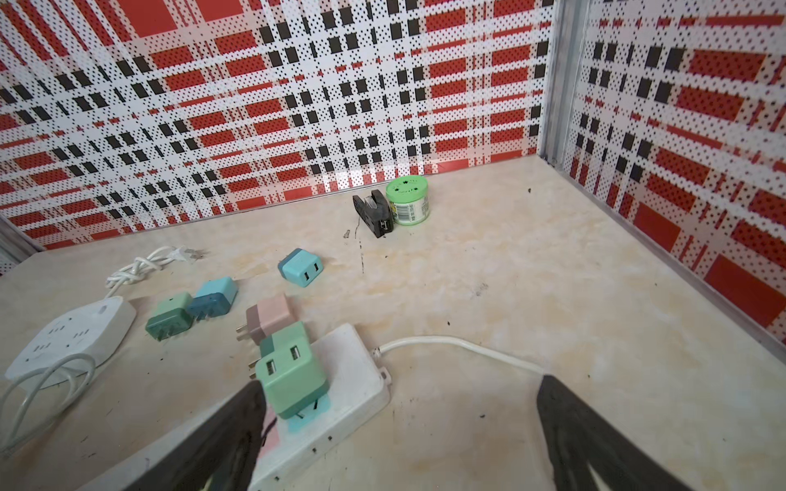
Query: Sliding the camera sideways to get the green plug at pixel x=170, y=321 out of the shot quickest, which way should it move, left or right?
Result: right
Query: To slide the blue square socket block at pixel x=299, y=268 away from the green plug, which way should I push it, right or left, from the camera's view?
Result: right
